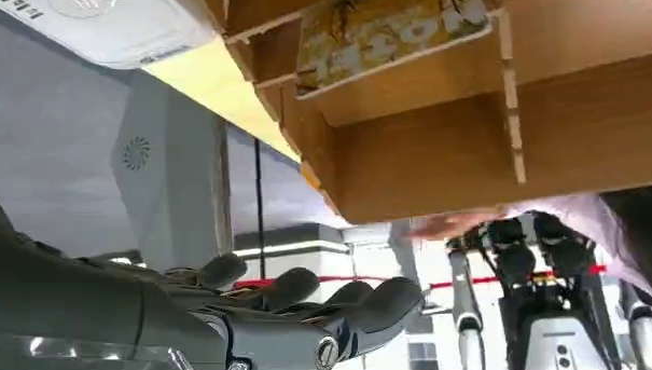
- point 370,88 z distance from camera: 25 centimetres
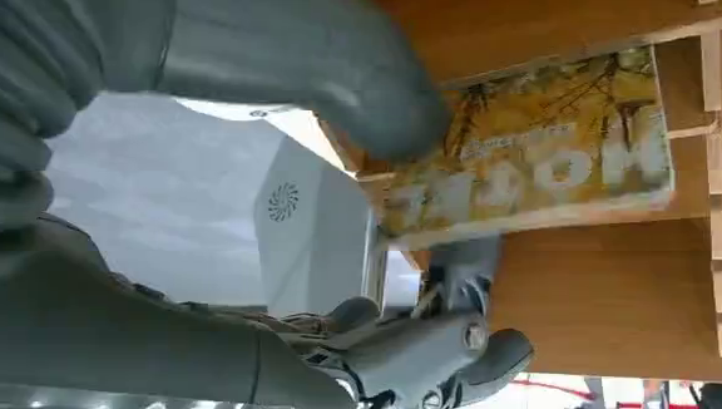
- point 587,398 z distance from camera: 317 centimetres
